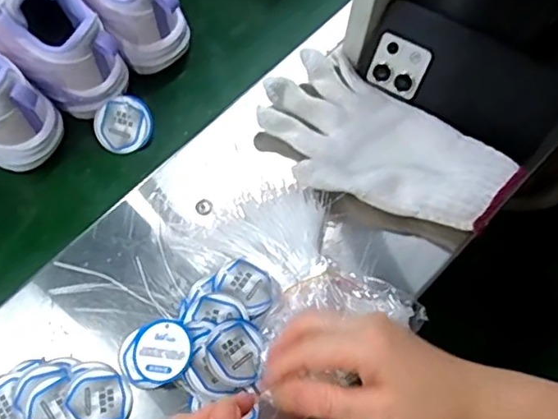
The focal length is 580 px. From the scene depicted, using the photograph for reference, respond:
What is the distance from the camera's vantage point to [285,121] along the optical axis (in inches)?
20.03

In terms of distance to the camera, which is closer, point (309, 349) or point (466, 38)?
point (309, 349)

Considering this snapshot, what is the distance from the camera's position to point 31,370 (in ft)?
1.353

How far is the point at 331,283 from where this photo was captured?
439 mm

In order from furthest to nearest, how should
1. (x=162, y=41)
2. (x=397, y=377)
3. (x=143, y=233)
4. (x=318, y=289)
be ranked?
(x=162, y=41)
(x=143, y=233)
(x=318, y=289)
(x=397, y=377)

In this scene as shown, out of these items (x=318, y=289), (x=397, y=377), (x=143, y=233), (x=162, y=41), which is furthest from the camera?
(x=162, y=41)

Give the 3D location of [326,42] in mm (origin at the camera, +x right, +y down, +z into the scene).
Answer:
(41, -150, 569)

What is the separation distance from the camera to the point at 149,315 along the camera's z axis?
0.439 meters

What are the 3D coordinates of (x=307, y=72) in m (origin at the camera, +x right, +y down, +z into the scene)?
(0.023, -0.116, 0.535)

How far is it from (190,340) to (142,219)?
4.69 inches

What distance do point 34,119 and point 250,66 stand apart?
0.709 feet

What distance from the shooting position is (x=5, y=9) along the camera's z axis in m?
0.485

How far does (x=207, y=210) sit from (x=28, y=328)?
172mm

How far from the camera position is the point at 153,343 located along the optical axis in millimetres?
424

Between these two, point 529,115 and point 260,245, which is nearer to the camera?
point 260,245

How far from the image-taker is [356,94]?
533mm

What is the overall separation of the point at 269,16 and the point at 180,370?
386 mm

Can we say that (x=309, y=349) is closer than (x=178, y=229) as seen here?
Yes

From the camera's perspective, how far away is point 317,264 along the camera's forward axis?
1.455 feet

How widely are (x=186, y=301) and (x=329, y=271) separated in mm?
113

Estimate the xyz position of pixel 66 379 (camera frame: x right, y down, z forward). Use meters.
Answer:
(-0.159, 0.127, 0.409)

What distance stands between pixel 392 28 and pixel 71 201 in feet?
1.032

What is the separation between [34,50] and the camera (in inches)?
19.51
